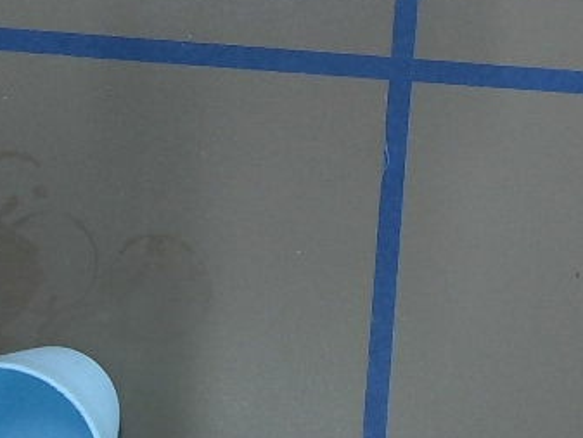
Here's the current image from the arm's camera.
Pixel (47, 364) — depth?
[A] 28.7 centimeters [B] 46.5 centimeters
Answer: A
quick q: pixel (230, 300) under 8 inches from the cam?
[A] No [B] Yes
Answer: A
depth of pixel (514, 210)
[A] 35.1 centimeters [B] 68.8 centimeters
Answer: A
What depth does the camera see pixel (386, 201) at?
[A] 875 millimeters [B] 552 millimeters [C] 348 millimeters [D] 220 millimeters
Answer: C
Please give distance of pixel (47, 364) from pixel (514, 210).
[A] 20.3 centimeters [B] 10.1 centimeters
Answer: A
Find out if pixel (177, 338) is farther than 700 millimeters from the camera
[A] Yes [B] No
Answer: B
